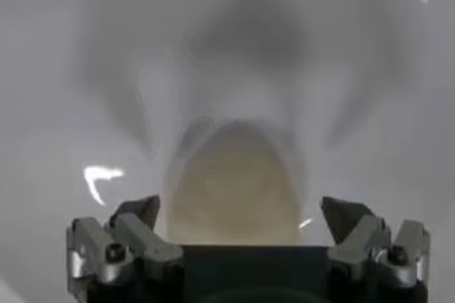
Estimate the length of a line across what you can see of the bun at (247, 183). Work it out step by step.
Real size ≈ 7.3 cm
Endpoints: (176, 182), (292, 185)
Apparent size = √((292 − 176)² + (185 − 182)²) = 116 px
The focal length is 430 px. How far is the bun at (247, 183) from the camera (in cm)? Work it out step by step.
Depth = focal length × real size ÷ apparent size = 430 × 7.3 ÷ 116 = 27.1 cm
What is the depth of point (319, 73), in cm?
26.9
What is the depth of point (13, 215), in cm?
24.5
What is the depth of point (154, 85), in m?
0.260
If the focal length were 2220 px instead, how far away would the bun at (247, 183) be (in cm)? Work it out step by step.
Depth = focal length × real size ÷ apparent size = 2220 × 7.3 ÷ 116 = 139.7 cm
